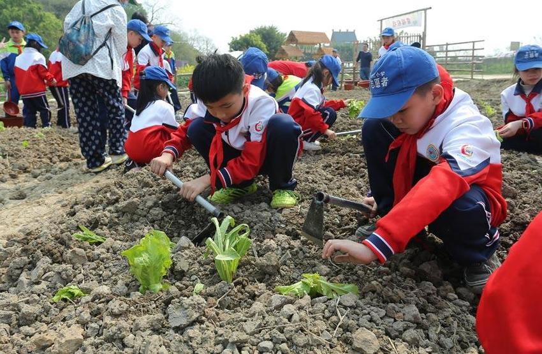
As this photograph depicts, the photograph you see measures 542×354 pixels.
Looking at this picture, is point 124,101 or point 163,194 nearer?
point 163,194

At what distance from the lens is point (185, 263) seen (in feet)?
7.38

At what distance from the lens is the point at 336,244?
176cm

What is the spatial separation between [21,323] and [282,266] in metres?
1.22

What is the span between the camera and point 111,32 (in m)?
4.50

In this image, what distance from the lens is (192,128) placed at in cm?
330

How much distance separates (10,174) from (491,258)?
196 inches

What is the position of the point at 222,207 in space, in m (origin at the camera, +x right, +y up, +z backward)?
(-0.32, -0.20, -3.00)

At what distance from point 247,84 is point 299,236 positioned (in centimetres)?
104

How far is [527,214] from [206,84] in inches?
79.9

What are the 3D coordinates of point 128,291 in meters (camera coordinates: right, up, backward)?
(-0.69, -0.55, -2.18)

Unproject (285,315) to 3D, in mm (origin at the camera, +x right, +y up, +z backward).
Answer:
(60, -550, -1797)

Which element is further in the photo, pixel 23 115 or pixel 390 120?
pixel 23 115

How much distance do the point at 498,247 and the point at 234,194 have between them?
66.8 inches

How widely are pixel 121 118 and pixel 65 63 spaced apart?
2.61ft

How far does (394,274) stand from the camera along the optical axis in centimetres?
211

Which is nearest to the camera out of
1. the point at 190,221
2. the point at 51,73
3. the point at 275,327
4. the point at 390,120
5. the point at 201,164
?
the point at 275,327

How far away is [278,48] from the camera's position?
50.8 m

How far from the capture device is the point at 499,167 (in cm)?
206

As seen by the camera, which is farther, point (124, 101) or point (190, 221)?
point (124, 101)

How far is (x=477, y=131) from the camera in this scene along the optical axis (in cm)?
192

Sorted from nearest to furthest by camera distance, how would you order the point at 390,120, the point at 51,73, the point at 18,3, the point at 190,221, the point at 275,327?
1. the point at 275,327
2. the point at 390,120
3. the point at 190,221
4. the point at 51,73
5. the point at 18,3

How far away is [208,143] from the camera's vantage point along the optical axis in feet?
10.9
